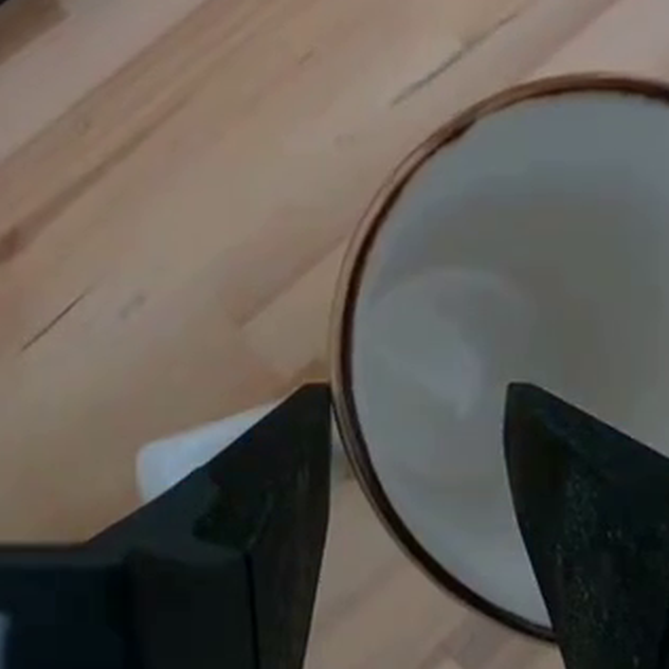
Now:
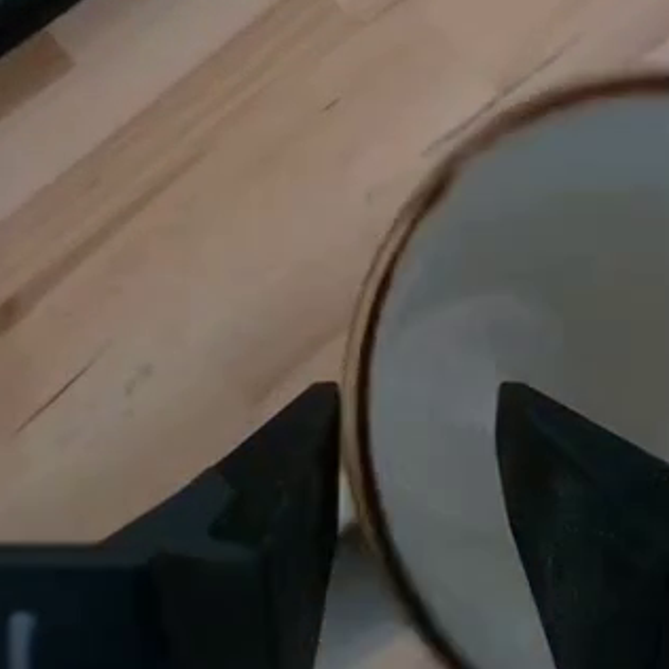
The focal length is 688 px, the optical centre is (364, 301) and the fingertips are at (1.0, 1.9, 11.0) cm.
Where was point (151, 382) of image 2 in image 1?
[145, 308]
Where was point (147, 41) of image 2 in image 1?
out of view
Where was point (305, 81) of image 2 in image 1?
[284, 33]
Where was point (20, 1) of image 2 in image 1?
out of view
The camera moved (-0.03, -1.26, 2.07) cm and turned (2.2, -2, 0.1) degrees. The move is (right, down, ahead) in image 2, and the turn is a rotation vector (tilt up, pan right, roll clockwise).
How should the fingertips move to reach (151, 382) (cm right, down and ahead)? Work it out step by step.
Same point in image 1: (145, 308)
Lens distortion: small
Corrected for the turn = (145, 308) rotated by (-2.2, 2, -0.1) degrees = (171, 335)
Shift in y = 335 − 382 = -47 px
Pixels from centre = 335 − 301 = 34 px
Depth = (focal length × move down − pixels from centre × move ahead) / shift = (688 × (-1.26) − 34 × 2.07) / (-47) = (-866.88 − 70.38) / (-47) = -937.26 / (-47) = 19.9 cm
Right of the camera = (x − centre x) × depth / focal length = (151 − 364) × 19.9 / 688 = -6.2 cm
Down from the camera = (y − centre y) × depth / focal length = (382 − 301) × 19.9 / 688 = 2.3 cm
From the fingertips = (right, down, depth) − fingertips = (-6.2, 2.3, 19.9) − (1.0, 1.9, 11.0) = (-7.2, 0.4, 8.9) cm
Between the fingers? no
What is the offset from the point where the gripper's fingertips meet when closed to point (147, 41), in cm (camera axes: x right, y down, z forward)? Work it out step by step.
Same point in image 1: out of view, so can't triangulate
Depth by eye ≈ 21.0 cm
Right of the camera = (x − centre x) × depth / focal length = (147 − 364) × 21.0 / 688 = -6.6 cm
Down from the camera = (y − centre y) × depth / focal length = (41 − 301) × 21.0 / 688 = -7.9 cm
From the fingertips = (right, down, depth) − fingertips = (-6.6, -7.9, 21.0) − (1.0, 1.9, 11.0) = (-7.6, -9.8, 10.0) cm
Between the fingers? no
